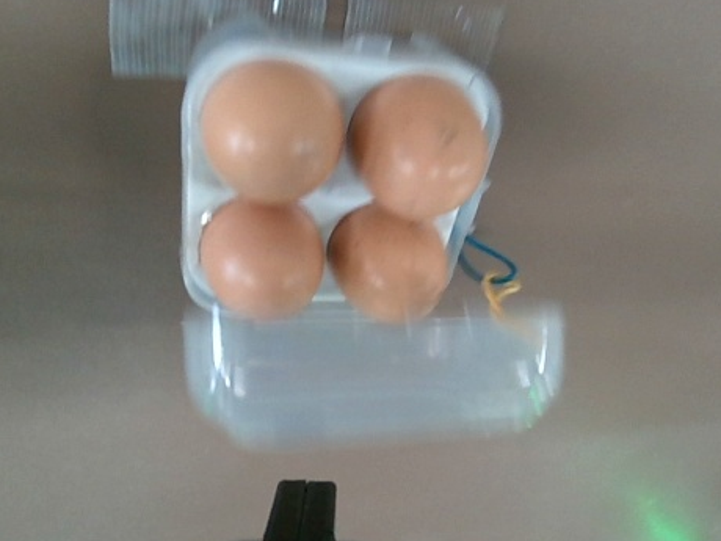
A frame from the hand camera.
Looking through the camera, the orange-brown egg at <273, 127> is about 17 centimetres away.
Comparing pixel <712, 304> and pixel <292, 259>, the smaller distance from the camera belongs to pixel <292, 259>.
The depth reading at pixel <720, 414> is 45 centimetres.
